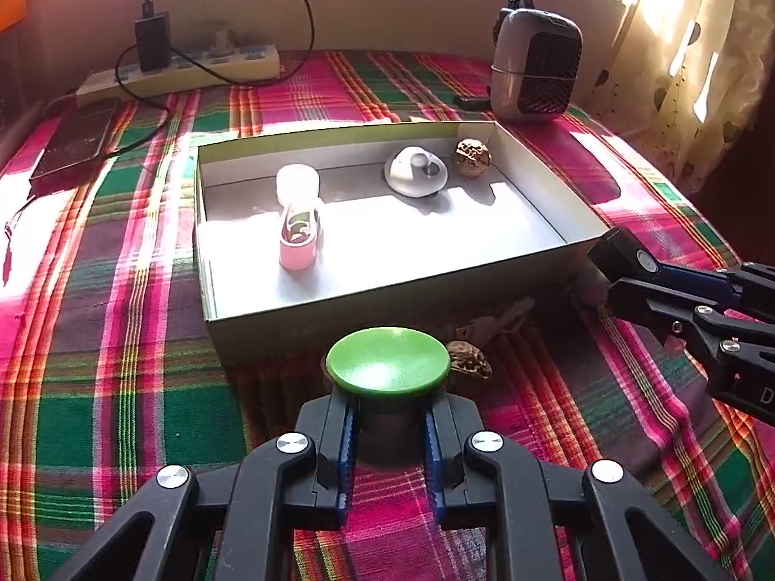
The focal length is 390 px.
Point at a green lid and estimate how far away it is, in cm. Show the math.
Pixel: (373, 361)
Edge pixels: (326, 362), (449, 362)
Span in the image = 449 - 326 = 123 px
Physical span ~ 3.3 cm
Depth = focal length * physical span / span in the image = 390 * 3.3 / 123 = 10.5 cm
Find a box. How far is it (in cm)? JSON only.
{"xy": [398, 260], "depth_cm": 23.2}
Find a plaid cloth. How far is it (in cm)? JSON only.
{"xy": [67, 369], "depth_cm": 14.9}
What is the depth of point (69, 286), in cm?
18.3
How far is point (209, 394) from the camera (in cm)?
16.0
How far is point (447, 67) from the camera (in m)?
0.531
